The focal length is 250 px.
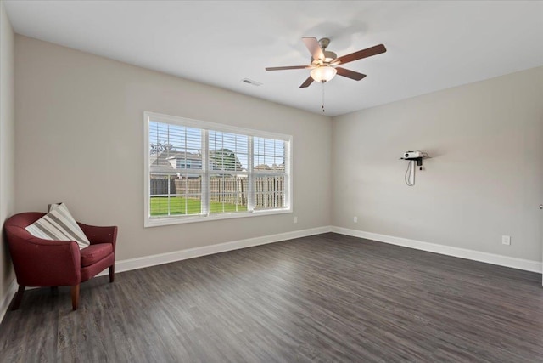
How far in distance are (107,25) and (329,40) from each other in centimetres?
240

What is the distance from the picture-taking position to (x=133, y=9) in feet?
7.98

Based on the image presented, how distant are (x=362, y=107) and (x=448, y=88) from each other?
1.58m

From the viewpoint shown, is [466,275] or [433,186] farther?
[433,186]

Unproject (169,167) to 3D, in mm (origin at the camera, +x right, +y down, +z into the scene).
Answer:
(-1594, -225, 3963)

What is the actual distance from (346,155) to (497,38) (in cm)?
345

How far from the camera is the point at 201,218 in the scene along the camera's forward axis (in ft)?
14.0

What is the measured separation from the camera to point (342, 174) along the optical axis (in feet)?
20.2

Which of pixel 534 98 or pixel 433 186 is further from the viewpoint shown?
pixel 433 186

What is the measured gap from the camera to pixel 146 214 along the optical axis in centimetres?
368

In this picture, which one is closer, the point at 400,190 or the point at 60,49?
the point at 60,49

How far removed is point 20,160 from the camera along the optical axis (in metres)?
2.85

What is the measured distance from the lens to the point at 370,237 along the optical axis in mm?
5543

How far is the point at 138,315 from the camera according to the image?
2.35 metres

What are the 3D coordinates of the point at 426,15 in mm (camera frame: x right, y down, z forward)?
(1513, -1617, 2484)

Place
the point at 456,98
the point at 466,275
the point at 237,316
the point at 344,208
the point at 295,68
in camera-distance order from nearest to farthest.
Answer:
1. the point at 237,316
2. the point at 295,68
3. the point at 466,275
4. the point at 456,98
5. the point at 344,208

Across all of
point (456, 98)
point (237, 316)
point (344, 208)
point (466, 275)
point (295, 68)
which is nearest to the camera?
point (237, 316)

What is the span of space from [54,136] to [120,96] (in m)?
0.92

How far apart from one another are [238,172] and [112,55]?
8.37 ft

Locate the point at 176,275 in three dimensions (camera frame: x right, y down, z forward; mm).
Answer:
(-1242, 1236, 3338)

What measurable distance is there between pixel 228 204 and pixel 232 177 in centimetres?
51

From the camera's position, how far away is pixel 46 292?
2.79 m

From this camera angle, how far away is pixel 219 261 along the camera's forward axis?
394 centimetres
